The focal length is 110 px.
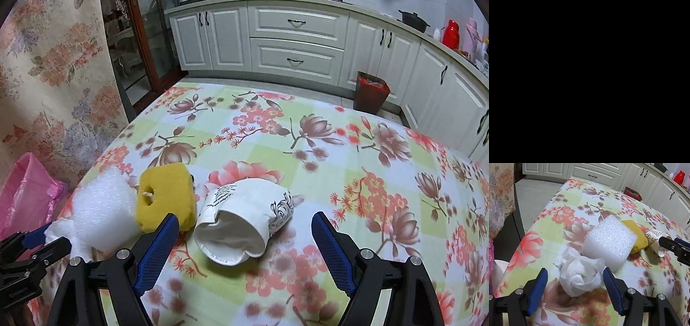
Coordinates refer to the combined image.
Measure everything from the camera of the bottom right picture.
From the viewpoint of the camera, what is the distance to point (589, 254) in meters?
0.15

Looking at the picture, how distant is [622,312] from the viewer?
0.214ft

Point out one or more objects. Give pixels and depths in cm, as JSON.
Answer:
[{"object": "white foam block", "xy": [609, 241], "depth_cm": 14.2}, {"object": "crumpled tissue", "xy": [581, 276], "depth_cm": 11.4}]

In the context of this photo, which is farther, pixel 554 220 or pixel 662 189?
pixel 662 189

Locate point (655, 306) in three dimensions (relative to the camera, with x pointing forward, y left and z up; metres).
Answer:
(0.063, -0.052, -0.046)

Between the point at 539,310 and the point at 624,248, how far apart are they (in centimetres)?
13.9

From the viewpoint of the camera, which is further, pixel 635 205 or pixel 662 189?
pixel 662 189

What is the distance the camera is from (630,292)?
0.08 m

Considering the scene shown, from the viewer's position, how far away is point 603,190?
13.50 inches

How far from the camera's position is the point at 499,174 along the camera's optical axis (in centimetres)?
23.7

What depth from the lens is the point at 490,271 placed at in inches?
4.50

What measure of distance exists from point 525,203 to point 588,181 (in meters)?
1.03

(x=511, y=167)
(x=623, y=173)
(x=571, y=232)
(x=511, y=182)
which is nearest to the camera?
(x=571, y=232)

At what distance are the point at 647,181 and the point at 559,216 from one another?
5.358 ft

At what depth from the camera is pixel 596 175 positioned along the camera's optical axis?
1.31 meters

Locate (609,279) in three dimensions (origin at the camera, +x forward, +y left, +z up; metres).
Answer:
(0.103, -0.020, -0.034)

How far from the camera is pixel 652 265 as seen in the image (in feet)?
0.69

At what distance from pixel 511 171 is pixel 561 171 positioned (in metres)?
1.23
